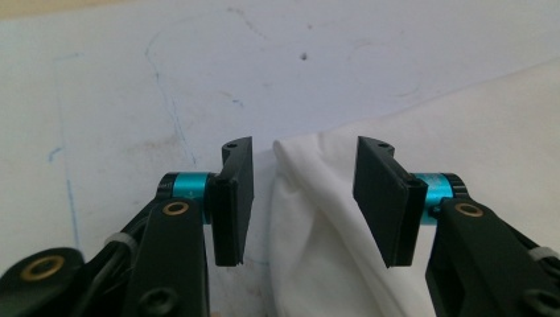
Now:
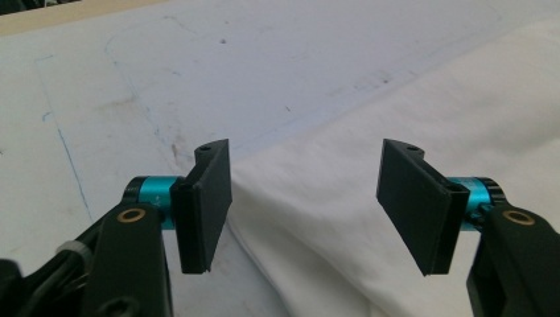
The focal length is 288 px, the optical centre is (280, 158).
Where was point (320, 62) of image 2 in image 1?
[439, 108]
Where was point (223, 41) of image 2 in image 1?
[304, 56]
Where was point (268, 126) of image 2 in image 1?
hidden
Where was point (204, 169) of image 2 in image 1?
on the gripper
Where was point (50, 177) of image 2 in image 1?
hidden
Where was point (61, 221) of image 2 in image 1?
out of view
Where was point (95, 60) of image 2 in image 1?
[131, 67]
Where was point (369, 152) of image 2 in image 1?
hidden
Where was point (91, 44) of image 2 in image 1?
[129, 41]
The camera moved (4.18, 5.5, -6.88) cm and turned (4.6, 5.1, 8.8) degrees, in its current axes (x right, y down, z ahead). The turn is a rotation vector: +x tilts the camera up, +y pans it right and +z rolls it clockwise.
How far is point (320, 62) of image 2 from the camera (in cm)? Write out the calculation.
Same point in image 1: (439, 108)
Lens distortion: small
Without the rotation = (439, 108) rotated by (-4.6, -5.1, -8.8) degrees = (398, 113)
Parallax in x = 398 - 320 = 78 px
Pixels from centre = 398 - 280 = 118 px
Depth = (focal length · move right - pixels from centre · move ahead) / parallax = (288 · 4.18 - 118 · (-6.88)) / 78 = (1203.84 - (-811.84)) / 78 = 2015.68 / 78 = 25.8 cm
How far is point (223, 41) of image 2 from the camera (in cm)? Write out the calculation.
Same point in image 1: (304, 56)
Lens distortion: small
Without the rotation = (304, 56) rotated by (-4.6, -5.1, -8.8) degrees = (264, 81)
Parallax in x = 264 - 223 = 41 px
Pixels from centre = 264 - 280 = -16 px
Depth = (focal length · move right - pixels from centre · move ahead) / parallax = (288 · 4.18 - (-16) · (-6.88)) / 41 = (1203.84 - 110.08) / 41 = 1093.76 / 41 = 26.7 cm
